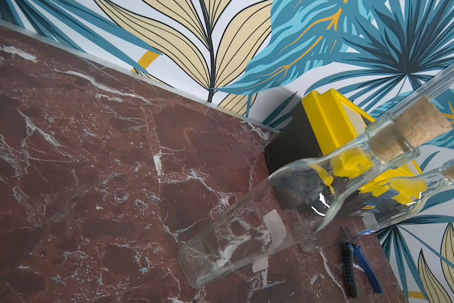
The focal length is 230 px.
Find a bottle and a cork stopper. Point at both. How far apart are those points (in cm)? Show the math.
Bottle: pixel (293, 202), depth: about 17.1 cm
Cork stopper: pixel (422, 123), depth: about 12.5 cm
Offset across the image: about 7.1 cm
Depth offset = 17.1 - 12.5 = 4.6 cm
Distance = sqrt(offset across the image^2 + depth offset^2) = sqrt(7.1^2 + 4.6^2) = 8.5 cm
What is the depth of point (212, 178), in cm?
39.7
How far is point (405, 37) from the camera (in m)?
0.512
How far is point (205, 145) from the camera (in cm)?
42.5
